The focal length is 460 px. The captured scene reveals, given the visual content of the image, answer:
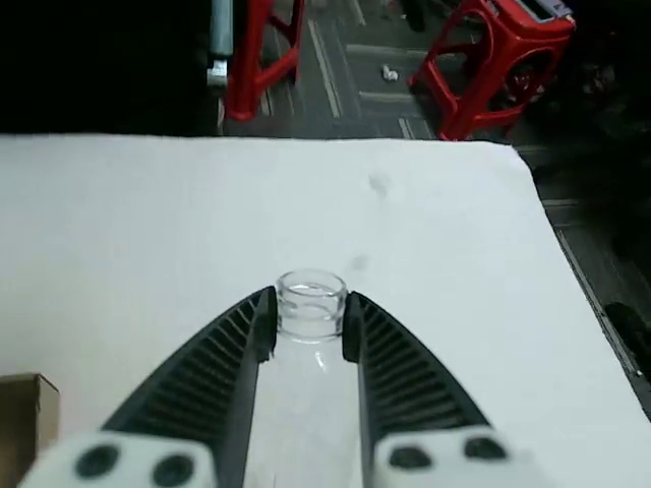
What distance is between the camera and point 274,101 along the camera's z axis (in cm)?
153.6

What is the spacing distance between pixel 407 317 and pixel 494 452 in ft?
1.13

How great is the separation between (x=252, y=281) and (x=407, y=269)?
0.15 meters

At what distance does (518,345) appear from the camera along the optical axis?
1.410 ft

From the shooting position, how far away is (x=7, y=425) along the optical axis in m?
0.31

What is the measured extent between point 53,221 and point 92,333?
0.11 m

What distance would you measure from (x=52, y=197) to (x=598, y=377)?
524mm

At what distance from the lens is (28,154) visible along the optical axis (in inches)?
16.56

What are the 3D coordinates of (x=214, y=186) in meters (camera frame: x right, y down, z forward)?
(-0.117, -0.056, 0.446)

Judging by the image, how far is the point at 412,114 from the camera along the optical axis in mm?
1679

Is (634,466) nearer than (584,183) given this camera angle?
Yes

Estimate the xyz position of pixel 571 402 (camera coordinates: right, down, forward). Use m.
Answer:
(0.212, 0.142, 0.414)

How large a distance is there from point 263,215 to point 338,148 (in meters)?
0.12

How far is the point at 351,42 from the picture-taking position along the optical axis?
5.908 ft

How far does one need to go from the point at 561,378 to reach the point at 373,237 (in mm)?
217

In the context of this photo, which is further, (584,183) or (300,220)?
(584,183)

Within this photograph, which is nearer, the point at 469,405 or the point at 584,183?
the point at 469,405

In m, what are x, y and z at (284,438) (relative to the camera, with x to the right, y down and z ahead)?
(-0.038, 0.144, 0.341)

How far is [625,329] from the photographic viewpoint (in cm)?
137.6

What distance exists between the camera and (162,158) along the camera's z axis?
17.64 inches

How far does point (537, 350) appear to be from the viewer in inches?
17.02

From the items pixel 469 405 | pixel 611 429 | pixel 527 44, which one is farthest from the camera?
pixel 527 44

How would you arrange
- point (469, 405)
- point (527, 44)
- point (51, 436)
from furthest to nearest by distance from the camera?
point (527, 44) → point (51, 436) → point (469, 405)
